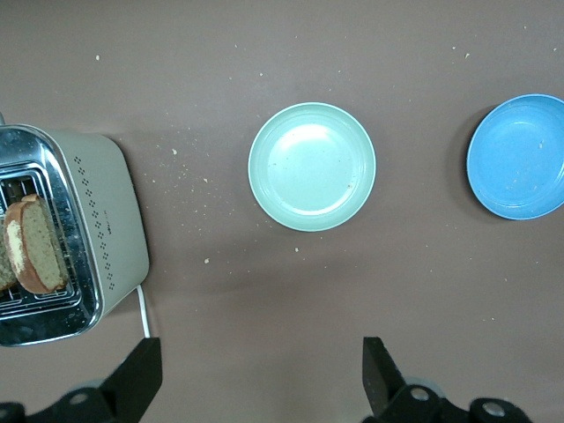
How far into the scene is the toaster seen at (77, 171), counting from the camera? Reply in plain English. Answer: The depth of the toaster seen at (77, 171) is 0.384 metres.
